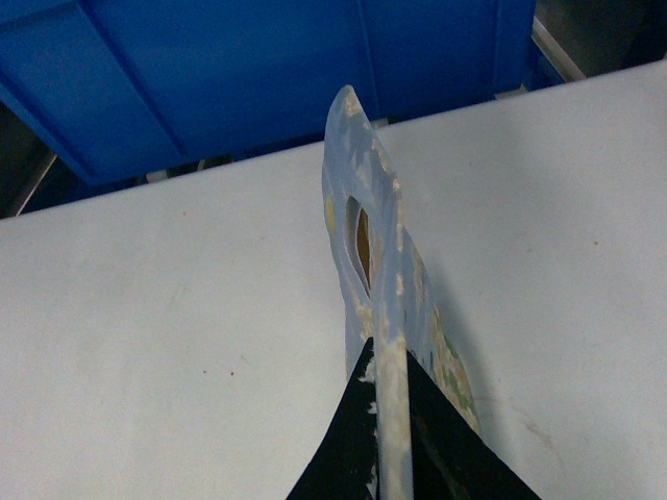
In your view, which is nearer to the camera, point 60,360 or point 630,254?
point 630,254

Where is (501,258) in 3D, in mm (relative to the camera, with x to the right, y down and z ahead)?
(87, 0, 232)

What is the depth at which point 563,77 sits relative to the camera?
41.1cm

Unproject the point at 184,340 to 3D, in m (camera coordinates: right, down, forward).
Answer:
(-0.097, 0.050, 0.255)

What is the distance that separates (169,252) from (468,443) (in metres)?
0.264

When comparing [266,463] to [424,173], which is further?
[424,173]

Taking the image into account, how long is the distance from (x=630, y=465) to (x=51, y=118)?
45.8 cm

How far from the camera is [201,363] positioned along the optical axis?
0.246 meters

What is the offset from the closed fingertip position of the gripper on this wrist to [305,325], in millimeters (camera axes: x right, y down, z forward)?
(-31, 16, 141)

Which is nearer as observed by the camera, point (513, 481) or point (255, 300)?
point (513, 481)

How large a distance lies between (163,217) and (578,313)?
27.2 cm

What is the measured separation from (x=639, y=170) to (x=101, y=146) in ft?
1.356

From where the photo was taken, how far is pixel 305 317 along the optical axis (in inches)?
9.60

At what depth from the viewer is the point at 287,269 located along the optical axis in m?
0.261

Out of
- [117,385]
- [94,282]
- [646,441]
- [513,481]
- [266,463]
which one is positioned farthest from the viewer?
[94,282]

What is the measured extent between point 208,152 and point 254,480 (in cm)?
28.5

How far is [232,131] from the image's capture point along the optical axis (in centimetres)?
37.1

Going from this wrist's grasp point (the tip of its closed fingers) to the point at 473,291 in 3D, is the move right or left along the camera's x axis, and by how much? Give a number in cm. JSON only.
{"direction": "right", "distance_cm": 6.1}

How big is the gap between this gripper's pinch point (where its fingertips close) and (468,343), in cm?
13.0

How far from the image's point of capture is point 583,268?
0.220 metres

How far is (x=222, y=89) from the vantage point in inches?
13.35

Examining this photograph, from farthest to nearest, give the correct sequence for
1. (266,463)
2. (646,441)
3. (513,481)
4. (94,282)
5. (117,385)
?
(94,282) → (117,385) → (266,463) → (646,441) → (513,481)

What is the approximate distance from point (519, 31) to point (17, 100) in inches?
15.56

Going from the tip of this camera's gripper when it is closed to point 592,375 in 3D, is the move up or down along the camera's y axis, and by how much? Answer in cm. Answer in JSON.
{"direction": "down", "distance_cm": 3.3}

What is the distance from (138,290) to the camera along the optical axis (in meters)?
0.281

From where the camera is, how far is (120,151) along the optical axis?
0.382 m

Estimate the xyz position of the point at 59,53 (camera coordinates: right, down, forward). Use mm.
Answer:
(-210, -152, 309)
